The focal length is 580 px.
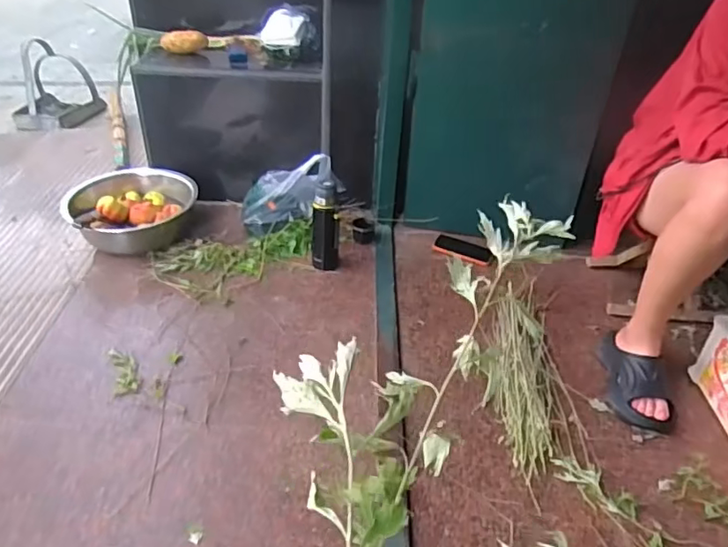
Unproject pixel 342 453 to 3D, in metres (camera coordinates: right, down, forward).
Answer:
(-0.041, 0.339, 1.087)

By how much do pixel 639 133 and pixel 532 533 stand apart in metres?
0.87

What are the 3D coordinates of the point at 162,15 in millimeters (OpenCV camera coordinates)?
(-680, -871, 1945)

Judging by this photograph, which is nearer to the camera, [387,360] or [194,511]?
[194,511]

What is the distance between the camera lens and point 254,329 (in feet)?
4.49

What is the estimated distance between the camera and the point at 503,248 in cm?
49.0

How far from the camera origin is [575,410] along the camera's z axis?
1.16 m

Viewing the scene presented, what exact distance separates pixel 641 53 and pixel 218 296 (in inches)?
47.25

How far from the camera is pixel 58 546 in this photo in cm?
96.0

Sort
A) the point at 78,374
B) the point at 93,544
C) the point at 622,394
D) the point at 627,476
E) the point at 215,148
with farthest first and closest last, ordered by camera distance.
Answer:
the point at 215,148, the point at 78,374, the point at 622,394, the point at 627,476, the point at 93,544

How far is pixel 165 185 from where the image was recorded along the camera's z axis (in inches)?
71.90

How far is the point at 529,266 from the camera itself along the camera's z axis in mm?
1507

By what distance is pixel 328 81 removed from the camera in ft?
5.21

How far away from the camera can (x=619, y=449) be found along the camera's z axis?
112.1 cm

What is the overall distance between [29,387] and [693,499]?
1392 mm

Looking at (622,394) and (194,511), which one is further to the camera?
(622,394)

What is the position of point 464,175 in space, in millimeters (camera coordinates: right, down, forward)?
(282, -277, 1629)

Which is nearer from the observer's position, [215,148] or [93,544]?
[93,544]

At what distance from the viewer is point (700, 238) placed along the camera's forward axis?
97.1cm

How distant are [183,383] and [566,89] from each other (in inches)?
44.70

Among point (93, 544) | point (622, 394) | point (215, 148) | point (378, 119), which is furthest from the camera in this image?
point (215, 148)

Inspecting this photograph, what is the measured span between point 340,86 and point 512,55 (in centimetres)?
47.1

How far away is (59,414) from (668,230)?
1.27 meters
